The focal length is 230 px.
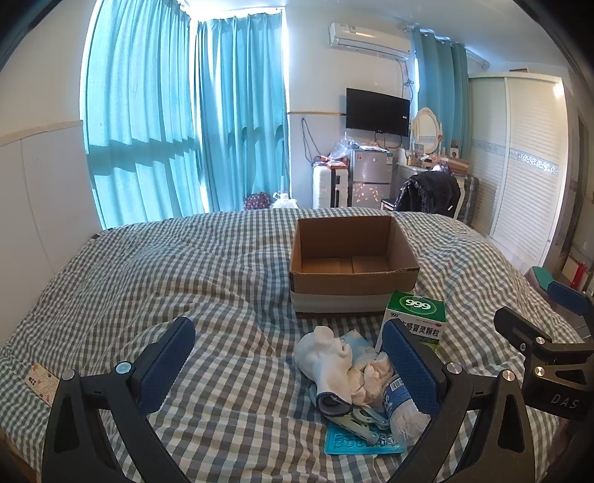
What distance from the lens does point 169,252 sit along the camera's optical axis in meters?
0.495

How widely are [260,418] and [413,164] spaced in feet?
7.993

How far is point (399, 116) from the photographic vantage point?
188.7 centimetres

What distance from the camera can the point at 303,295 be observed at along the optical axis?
0.376 metres

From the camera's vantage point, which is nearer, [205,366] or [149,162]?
[205,366]

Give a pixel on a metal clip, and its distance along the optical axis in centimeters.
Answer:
[356,418], 21.9 centimeters

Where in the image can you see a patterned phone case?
(41, 383)

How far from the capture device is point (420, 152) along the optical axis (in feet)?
6.481

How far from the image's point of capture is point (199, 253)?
0.528 m

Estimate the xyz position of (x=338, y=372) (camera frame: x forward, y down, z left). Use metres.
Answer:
(0.247, 0.144, -0.061)

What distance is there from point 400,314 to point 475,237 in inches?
19.56

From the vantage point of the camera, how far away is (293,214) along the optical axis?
0.730 metres

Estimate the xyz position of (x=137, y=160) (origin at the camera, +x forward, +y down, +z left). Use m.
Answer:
(1.037, -0.547, 0.883)

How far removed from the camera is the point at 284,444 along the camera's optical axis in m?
0.173

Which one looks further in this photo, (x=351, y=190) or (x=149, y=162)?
(x=351, y=190)

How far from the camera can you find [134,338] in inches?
12.01

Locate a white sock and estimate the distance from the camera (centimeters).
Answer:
(327, 357), 27.0 centimeters

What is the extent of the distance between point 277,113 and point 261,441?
248.2 cm

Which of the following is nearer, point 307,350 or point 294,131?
point 307,350

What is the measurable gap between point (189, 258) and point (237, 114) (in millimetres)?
2104
